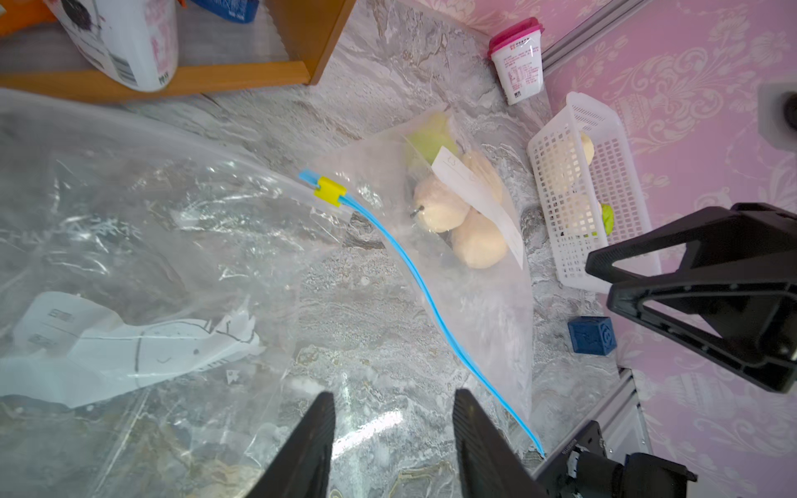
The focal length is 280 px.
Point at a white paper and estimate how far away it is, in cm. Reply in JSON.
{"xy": [452, 172], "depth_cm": 27.7}
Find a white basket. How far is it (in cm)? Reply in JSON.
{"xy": [574, 185], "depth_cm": 47.9}
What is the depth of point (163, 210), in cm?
23.3
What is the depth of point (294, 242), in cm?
28.7
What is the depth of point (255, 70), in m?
0.27
